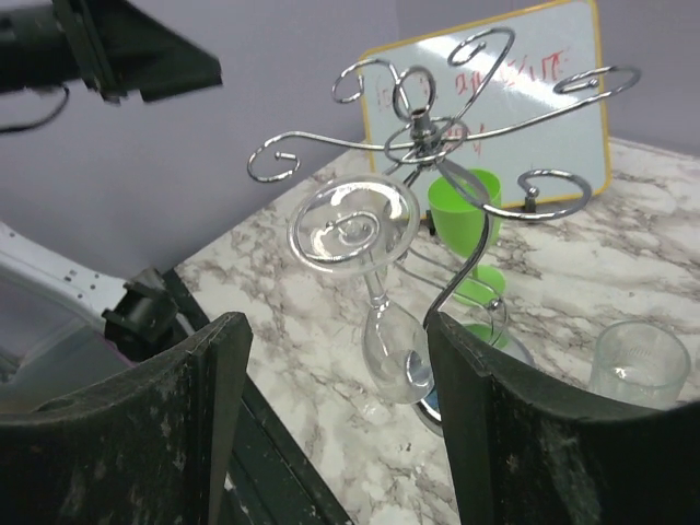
1. Which object has the greater depth, the spot at pixel (545, 293) or the spot at pixel (146, 483)?
the spot at pixel (545, 293)
2. Which object has the greater depth, the spot at pixel (415, 418) or the spot at pixel (277, 237)?
the spot at pixel (277, 237)
3. Which object has the greater depth, the spot at pixel (47, 174) or the spot at pixel (237, 504)?
the spot at pixel (47, 174)
4. What is the true 3D distance from the spot at pixel (299, 148) to the spot at pixel (415, 418)?
about 26 in
5. Estimate depth: the spot at pixel (299, 148).
about 37 in
6. how far is it the spot at pixel (545, 293) to the spot at pixel (237, 504)
about 18 in
